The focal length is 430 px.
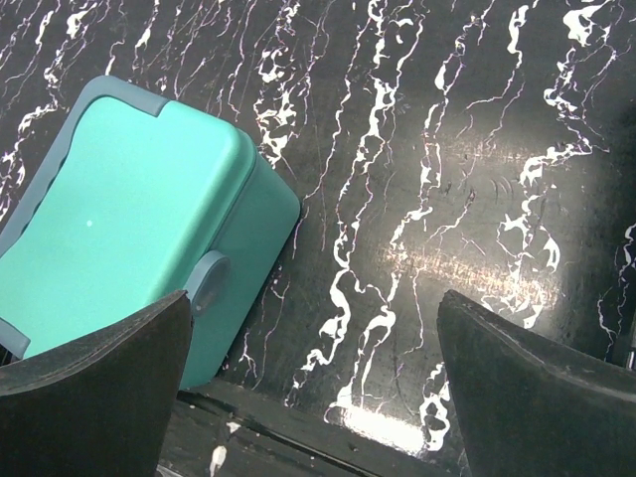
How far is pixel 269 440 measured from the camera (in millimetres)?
384

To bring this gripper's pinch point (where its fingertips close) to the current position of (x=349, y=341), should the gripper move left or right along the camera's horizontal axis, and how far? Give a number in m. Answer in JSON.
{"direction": "right", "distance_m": 0.029}

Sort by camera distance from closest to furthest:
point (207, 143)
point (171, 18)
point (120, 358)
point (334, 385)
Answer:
point (120, 358) → point (207, 143) → point (334, 385) → point (171, 18)

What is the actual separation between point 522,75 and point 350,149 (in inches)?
6.80

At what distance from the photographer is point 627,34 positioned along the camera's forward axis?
0.382m

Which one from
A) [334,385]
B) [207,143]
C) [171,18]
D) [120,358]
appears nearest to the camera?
[120,358]

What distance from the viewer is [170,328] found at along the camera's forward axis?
0.417ft

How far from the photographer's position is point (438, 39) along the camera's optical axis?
43.0 centimetres

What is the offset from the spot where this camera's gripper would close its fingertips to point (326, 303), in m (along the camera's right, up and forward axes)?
(0.009, -0.039, 0.248)

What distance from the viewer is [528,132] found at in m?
0.384

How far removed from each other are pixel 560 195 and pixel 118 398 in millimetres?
375

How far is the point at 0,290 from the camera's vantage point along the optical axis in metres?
0.304

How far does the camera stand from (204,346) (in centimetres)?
35.4

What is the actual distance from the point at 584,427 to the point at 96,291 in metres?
0.286

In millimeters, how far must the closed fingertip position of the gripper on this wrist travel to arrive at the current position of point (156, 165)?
193

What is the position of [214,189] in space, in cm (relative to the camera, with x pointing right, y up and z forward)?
(-6.8, 3.2, 28.2)

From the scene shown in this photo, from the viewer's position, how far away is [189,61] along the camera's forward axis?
0.510 meters

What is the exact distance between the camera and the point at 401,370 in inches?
14.41

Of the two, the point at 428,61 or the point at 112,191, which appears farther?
the point at 428,61

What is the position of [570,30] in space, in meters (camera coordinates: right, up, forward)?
(0.234, 0.193, 0.396)

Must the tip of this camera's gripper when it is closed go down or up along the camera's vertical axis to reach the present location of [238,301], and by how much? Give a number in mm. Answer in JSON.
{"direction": "down", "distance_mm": 34}

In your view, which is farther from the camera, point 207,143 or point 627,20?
point 627,20

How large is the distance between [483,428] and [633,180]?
1.122ft

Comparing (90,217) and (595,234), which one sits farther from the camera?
(595,234)

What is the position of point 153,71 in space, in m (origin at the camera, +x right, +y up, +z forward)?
(-0.199, 0.203, 0.521)

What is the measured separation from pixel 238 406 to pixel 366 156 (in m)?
0.267

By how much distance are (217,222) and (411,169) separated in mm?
200
